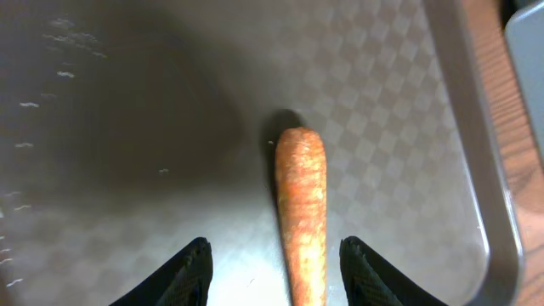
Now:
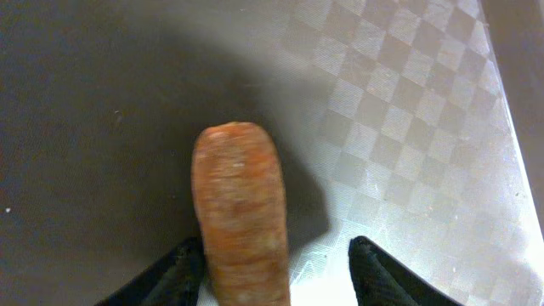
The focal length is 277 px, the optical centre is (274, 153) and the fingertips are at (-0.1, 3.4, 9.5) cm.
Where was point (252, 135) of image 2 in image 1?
[312, 134]
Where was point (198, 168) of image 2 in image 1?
[283, 149]
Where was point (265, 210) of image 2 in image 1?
[318, 175]
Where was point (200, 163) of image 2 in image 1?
[285, 146]
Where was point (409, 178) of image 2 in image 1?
[394, 177]
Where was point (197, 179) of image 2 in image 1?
[282, 155]
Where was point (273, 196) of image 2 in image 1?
[322, 168]
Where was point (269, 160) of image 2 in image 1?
[321, 148]
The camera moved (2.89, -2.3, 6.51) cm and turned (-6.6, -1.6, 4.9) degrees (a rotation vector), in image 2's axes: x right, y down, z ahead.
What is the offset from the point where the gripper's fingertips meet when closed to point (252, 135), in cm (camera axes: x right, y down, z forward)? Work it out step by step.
In image 1: (312, 134)
Lens distortion: small
Without the rotation = (312, 134) rotated by (6.6, 1.6, -4.9) degrees = (317, 98)
Disparity in x = 317 − 252 = 65 px
Pixels from centre = 317 − 274 = 43 px
Depth = (focal length × move right − pixels from centre × move ahead) ÷ disparity = (277 × 2.89 − 43 × 6.51) ÷ 65 = (800.53 − 279.93) ÷ 65 = 520.6 ÷ 65 = 8.0 cm
Right of the camera = (x − centre x) × depth ÷ focal length = (252 − 274) × 8.0 ÷ 277 = -0.6 cm
Down from the camera = (y − centre y) × depth ÷ focal length = (135 − 153) × 8.0 ÷ 277 = -0.5 cm
From the fingertips = (right, down, depth) − fingertips = (-0.6, -0.5, 8.0) − (-0.1, 3.4, 9.5) = (-0.5, -3.9, -1.5) cm
Is that point where the fingertips would close? no
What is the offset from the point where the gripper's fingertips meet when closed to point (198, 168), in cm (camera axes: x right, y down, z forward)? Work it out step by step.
In image 1: (283, 149)
Lens distortion: small
Without the rotation = (283, 149) rotated by (6.6, 1.6, -4.9) degrees = (289, 116)
Disparity in x = 289 − 198 = 91 px
Pixels from centre = 289 − 274 = 15 px
Depth = (focal length × move right − pixels from centre × move ahead) ÷ disparity = (277 × 2.89 − 15 × 6.51) ÷ 91 = (800.53 − 97.65) ÷ 91 = 702.88 ÷ 91 = 7.7 cm
Right of the camera = (x − centre x) × depth ÷ focal length = (198 − 274) × 7.7 ÷ 277 = -2.1 cm
Down from the camera = (y − centre y) × depth ÷ focal length = (168 − 153) × 7.7 ÷ 277 = 0.4 cm
From the fingertips = (right, down, depth) − fingertips = (-2.1, 0.4, 7.7) − (-0.1, 3.4, 9.5) = (-2.0, -3.0, -1.8) cm
Is that point where the fingertips would close? no
